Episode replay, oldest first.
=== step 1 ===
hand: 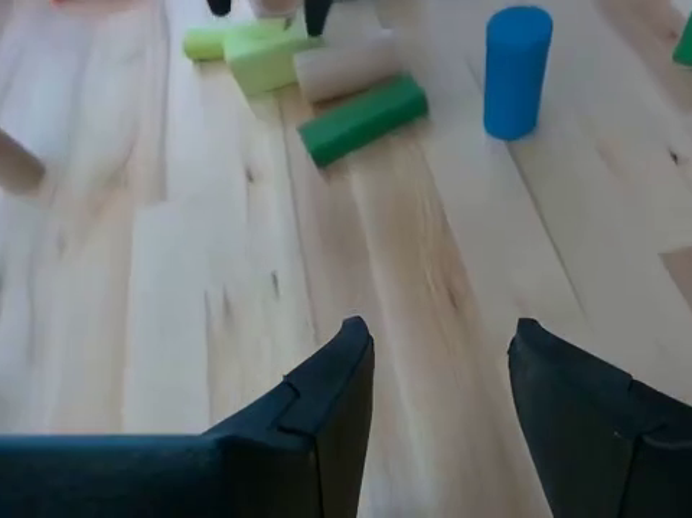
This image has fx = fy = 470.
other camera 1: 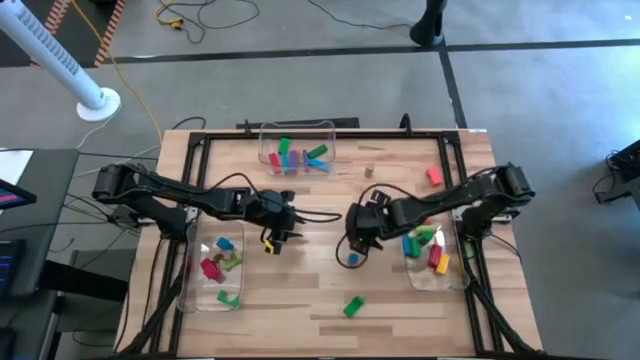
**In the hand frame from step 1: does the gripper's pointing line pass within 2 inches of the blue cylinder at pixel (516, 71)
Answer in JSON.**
{"estimate": false}

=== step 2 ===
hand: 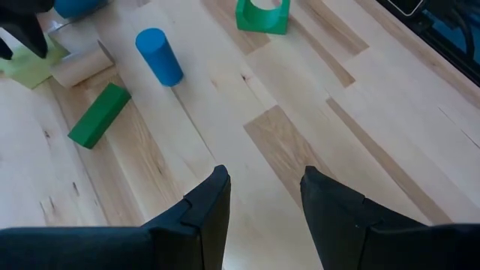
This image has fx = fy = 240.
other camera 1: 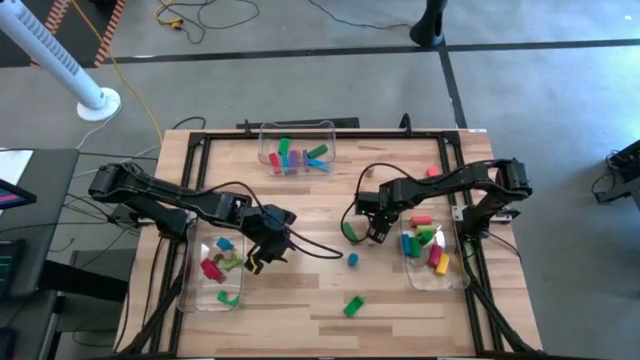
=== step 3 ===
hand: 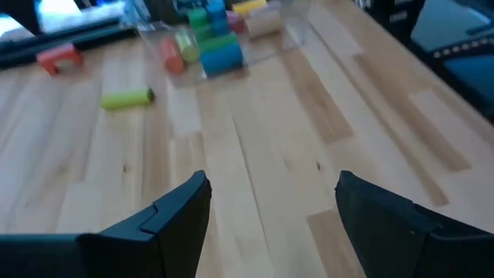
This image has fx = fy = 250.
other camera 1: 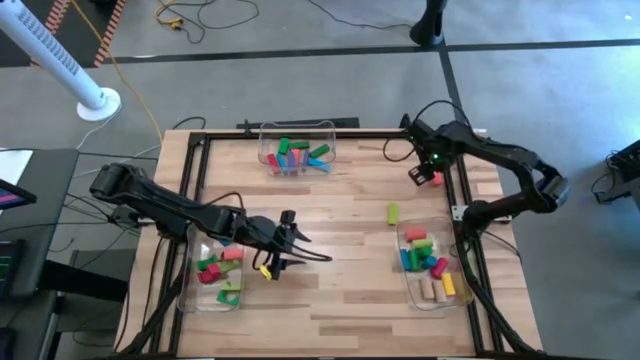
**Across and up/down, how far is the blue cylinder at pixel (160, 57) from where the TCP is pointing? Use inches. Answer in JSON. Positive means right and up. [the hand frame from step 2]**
{"right_in": -4, "up_in": 2}

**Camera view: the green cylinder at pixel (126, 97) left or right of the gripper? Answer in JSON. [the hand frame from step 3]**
{"estimate": "left"}

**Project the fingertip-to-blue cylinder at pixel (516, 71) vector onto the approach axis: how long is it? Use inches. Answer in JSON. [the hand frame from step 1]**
{"estimate_in": 5}

